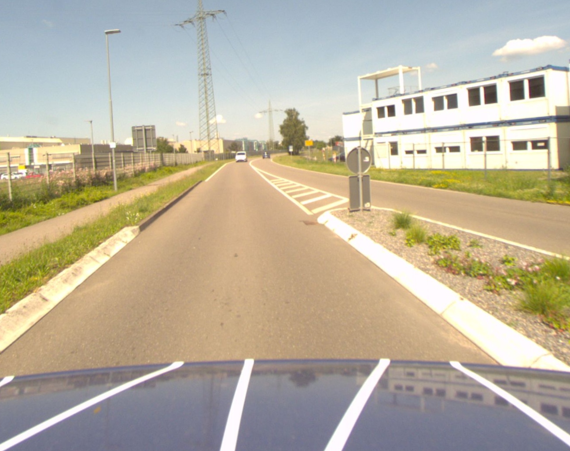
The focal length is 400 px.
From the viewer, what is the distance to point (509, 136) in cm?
2367

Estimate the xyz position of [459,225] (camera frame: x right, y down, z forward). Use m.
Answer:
(3.54, -0.06, 8.77)

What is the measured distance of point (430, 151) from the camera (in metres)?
27.9

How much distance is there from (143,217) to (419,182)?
11.2 m

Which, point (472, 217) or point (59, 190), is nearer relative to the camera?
point (472, 217)

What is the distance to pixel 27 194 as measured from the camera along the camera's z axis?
1274 centimetres

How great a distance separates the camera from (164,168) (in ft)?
115

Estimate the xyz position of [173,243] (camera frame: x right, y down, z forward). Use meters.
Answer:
(-2.18, 0.32, 7.69)

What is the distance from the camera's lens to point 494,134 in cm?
2431

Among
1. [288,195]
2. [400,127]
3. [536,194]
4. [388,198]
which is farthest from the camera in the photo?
[400,127]

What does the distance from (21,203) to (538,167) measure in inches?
973

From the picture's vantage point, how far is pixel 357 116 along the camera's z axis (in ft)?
134

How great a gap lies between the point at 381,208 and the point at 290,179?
11918 millimetres

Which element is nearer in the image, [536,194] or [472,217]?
[472,217]

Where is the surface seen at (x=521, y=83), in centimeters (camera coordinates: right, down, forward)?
(1385, -845, 2399)

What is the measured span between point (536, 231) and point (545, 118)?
17660mm

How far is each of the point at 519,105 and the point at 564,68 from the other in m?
2.70

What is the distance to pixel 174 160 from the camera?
4307 cm

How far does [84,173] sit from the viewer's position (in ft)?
58.2

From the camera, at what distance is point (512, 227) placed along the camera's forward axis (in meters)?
8.49

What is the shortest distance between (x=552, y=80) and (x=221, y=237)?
70.8 ft

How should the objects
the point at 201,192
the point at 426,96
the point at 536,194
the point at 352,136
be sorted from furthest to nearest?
the point at 352,136 → the point at 426,96 → the point at 201,192 → the point at 536,194

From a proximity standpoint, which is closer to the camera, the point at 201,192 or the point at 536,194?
the point at 536,194
